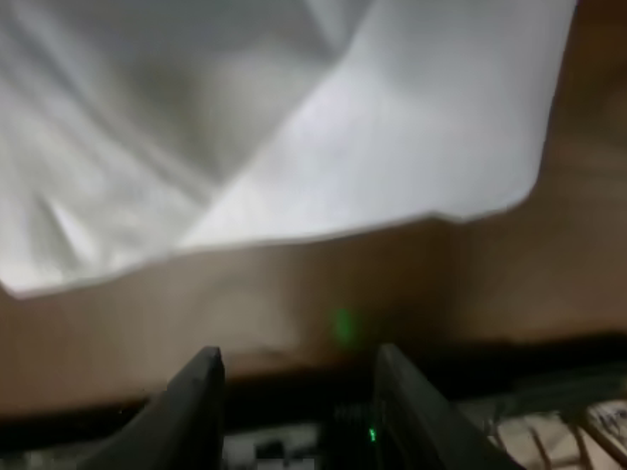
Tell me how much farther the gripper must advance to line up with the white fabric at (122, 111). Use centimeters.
8.7 cm
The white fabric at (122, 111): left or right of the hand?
left
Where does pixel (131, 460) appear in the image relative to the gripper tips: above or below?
below
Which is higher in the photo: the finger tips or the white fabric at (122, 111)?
the white fabric at (122, 111)
